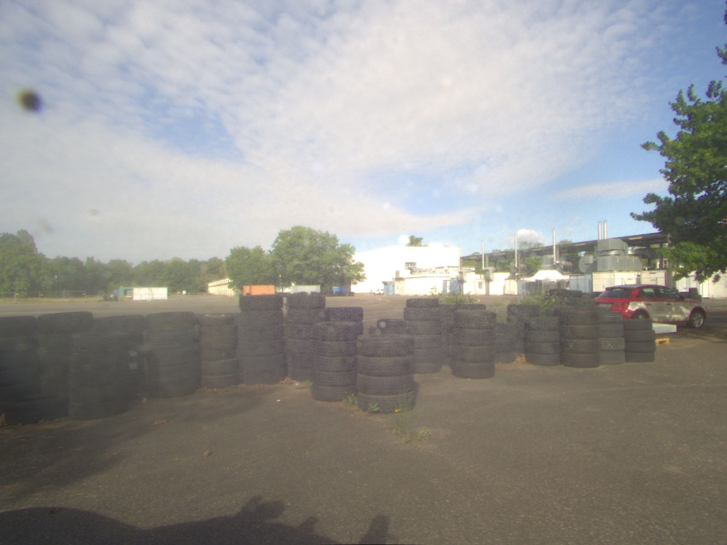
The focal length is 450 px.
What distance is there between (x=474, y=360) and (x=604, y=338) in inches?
125

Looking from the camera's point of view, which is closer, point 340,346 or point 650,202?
point 340,346

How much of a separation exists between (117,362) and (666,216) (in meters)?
12.8

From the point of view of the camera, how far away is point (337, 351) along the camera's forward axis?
18.2 feet

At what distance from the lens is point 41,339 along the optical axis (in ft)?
18.7

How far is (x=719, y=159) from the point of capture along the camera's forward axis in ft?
30.4

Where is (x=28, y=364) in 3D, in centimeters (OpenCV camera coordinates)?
(-411, 109, 551)

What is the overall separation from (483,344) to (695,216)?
8402mm

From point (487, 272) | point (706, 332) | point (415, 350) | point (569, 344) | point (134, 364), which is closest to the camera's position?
point (415, 350)

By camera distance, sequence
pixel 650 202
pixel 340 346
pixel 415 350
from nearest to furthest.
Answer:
1. pixel 415 350
2. pixel 340 346
3. pixel 650 202

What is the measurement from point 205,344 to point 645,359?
7954mm

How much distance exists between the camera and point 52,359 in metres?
5.59

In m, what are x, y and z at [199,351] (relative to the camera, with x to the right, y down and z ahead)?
(-2.38, 1.11, 6.50)

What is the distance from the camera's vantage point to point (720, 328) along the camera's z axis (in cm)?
1490

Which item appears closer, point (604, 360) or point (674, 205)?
point (604, 360)

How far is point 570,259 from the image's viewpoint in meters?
64.8

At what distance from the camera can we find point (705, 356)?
9309 mm

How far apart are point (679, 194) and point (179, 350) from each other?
13.9m

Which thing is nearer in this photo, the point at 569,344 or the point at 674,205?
the point at 569,344

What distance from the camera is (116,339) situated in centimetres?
524

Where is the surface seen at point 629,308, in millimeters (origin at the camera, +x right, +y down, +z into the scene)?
(8327, 1074, 13839)

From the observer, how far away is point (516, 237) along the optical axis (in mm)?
69388

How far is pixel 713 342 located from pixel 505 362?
716 centimetres
